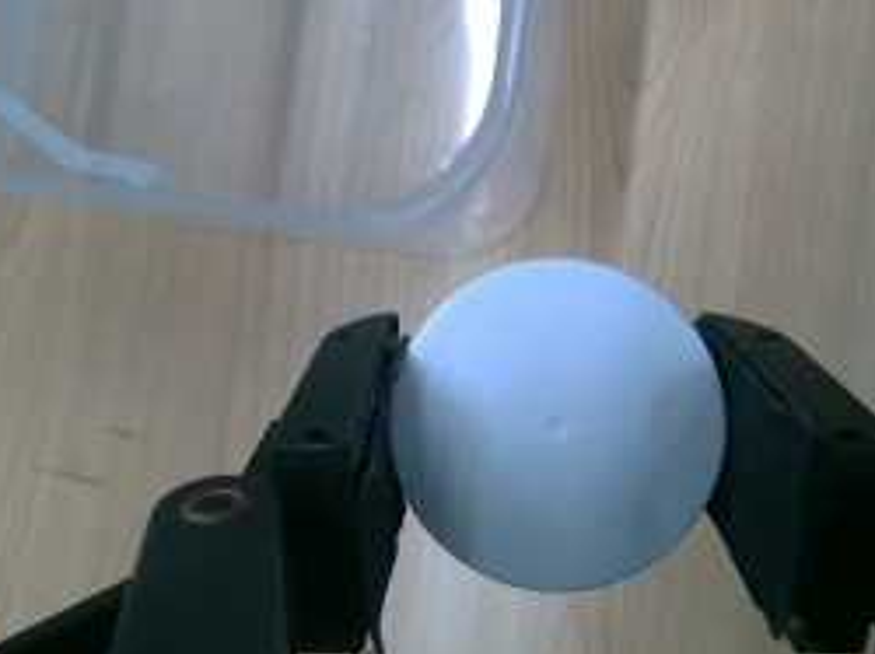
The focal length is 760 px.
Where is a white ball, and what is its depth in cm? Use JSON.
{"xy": [558, 410], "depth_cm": 8.8}
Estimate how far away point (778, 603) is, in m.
0.079
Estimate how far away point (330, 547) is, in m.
0.076
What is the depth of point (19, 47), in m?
0.297
